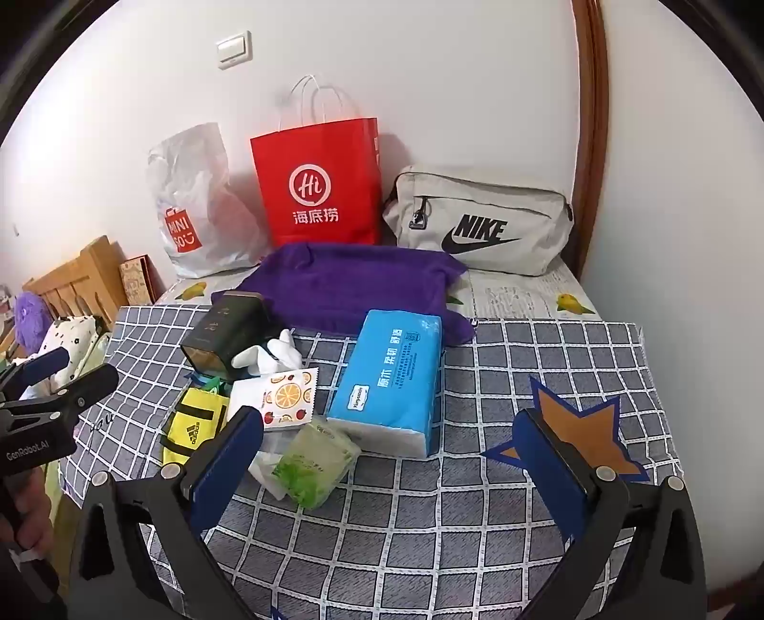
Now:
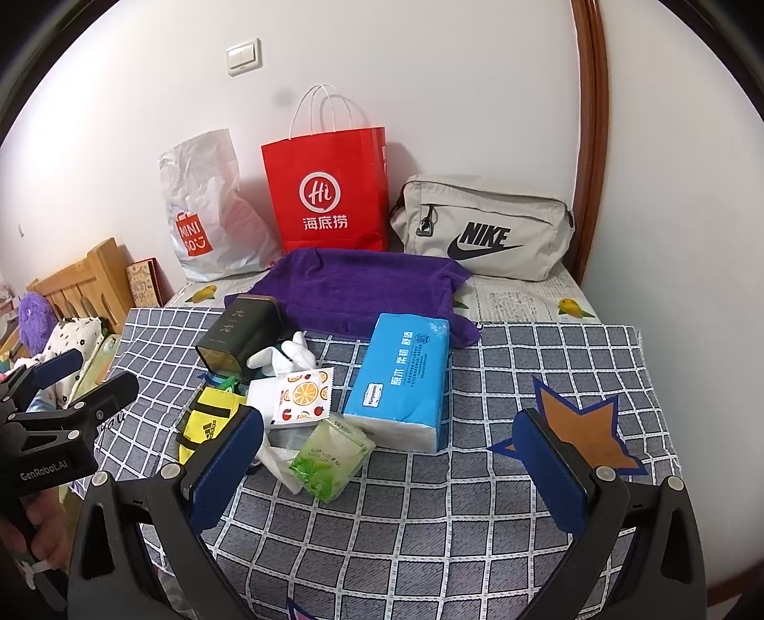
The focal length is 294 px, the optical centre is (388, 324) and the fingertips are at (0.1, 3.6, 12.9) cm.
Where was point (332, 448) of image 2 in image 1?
[315, 453]
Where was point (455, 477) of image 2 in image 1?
[446, 485]
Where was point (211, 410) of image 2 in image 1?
[195, 412]
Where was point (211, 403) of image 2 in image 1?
[194, 405]
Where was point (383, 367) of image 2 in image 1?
[370, 368]
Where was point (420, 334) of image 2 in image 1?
[410, 331]
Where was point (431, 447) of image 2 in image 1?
[421, 452]
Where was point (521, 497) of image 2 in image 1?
[516, 506]
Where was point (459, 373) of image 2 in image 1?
[452, 372]
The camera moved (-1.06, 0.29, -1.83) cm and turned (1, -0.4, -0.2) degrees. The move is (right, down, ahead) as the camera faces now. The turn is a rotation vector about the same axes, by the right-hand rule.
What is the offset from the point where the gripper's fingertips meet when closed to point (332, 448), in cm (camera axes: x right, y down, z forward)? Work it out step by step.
Match in image 1: (315, 453)
Lens distortion: too large to triangulate
Estimated depth ~ 24.1 cm
Right of the camera ~ -4.9 cm
Down from the camera ~ 10.9 cm
Offset = (right, down, depth) - fingertips = (-4.9, 10.9, 24.1) - (0.1, 3.6, 12.9) = (-5.0, 7.3, 11.2) cm
Would the fingertips close on that exact spot? no
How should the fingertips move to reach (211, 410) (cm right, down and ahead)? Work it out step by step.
Match in image 1: (195, 412)
Lens distortion: too large to triangulate
Estimated depth ~ 28.2 cm
Right of the camera ~ -20.1 cm
Down from the camera ~ 9.8 cm
Offset = (right, down, depth) - fingertips = (-20.1, 9.8, 28.2) - (0.1, 3.6, 12.9) = (-20.2, 6.2, 15.3) cm
Would the fingertips close on that exact spot? no
